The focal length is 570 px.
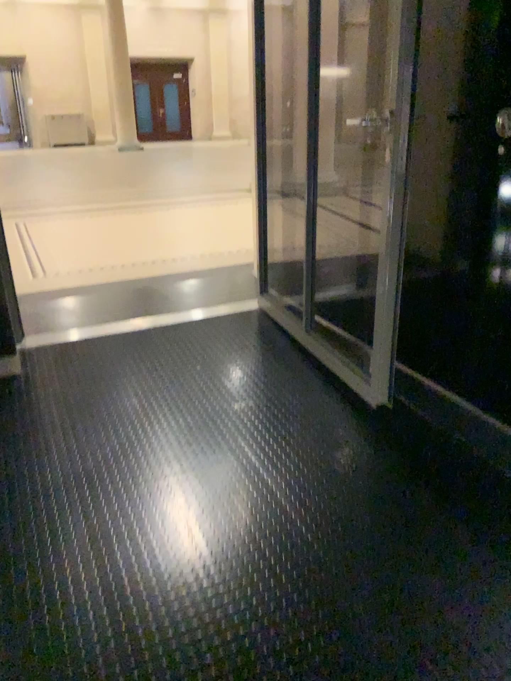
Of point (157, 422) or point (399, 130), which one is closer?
point (399, 130)

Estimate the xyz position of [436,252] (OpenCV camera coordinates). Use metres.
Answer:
(0.67, -0.30, 2.09)

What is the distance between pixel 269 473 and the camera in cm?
197

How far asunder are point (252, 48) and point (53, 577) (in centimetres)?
267

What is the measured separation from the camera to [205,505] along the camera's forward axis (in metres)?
1.81

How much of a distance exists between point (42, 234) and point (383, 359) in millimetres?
3389

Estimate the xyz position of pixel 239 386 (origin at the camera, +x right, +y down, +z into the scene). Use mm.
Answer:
(-66, 236, 2533)

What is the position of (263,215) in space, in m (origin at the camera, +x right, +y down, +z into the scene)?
(0.05, -0.66, 3.18)

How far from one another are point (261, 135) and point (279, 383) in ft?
4.53

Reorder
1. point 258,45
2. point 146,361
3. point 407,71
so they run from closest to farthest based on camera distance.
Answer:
point 407,71 → point 146,361 → point 258,45

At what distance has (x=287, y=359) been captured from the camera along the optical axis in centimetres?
275

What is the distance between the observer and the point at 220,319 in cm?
329

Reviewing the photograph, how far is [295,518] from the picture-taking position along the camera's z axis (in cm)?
178

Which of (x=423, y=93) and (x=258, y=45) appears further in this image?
(x=258, y=45)

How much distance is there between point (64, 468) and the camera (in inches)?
78.2

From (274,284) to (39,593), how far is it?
6.74 ft

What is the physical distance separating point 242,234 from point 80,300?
64.6 inches

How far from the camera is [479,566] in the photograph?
5.20 feet

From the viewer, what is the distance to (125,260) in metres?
4.27

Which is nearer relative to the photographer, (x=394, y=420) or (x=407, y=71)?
(x=407, y=71)

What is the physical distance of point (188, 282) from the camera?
3773mm

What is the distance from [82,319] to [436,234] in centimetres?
207

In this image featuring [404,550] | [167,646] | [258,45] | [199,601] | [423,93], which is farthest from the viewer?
[258,45]
